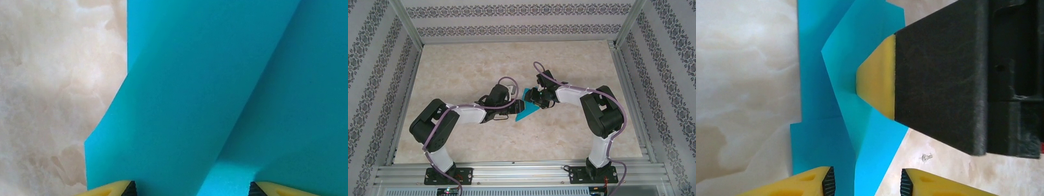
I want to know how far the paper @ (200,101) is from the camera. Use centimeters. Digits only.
8.4
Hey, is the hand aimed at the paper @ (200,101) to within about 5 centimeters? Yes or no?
yes
